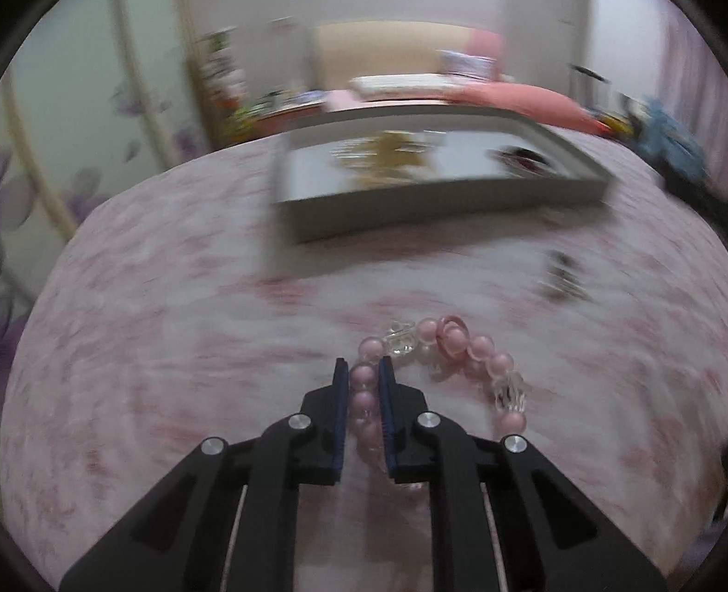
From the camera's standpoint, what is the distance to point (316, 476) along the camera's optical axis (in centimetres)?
6.4

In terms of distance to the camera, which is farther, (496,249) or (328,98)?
(328,98)

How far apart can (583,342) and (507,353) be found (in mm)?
55

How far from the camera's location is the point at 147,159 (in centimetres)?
94.2

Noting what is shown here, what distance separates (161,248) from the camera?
206 millimetres

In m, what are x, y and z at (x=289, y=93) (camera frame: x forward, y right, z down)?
(1.556, -0.513, -1.400)

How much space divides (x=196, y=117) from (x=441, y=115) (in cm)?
194.5

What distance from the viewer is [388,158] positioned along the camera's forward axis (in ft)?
0.690

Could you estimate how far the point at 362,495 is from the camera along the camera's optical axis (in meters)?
0.094

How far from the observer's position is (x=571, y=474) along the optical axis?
8.4cm

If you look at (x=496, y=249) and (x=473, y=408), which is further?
(x=496, y=249)

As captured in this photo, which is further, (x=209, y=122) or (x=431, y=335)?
(x=209, y=122)

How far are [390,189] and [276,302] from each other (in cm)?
9.6

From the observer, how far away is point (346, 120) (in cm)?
30.0

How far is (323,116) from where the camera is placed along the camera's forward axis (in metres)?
0.294

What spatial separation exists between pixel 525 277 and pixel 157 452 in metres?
0.234

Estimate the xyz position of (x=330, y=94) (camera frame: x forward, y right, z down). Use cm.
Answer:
(158.4, -23.3, -137.8)
